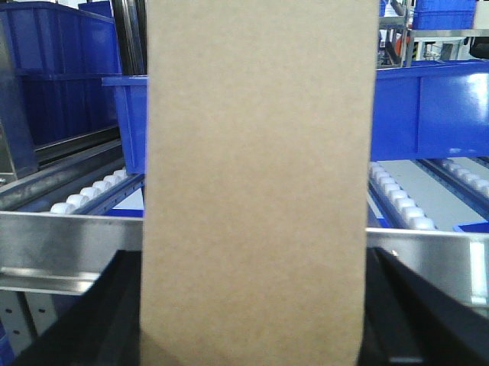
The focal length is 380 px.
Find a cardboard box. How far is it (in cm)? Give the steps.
Location: (260, 152)
Edges: (146, 180), (366, 184)
Span in the image = √((366 - 146)² + (184 - 180)²) = 220 px
Real span ≈ 4.8 cm
Distance = focal length · real span / span in the image = 380 · 4.8 / 220 = 8.3 cm
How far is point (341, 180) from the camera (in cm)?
8.1
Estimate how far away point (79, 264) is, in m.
0.427
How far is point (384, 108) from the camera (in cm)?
69.0
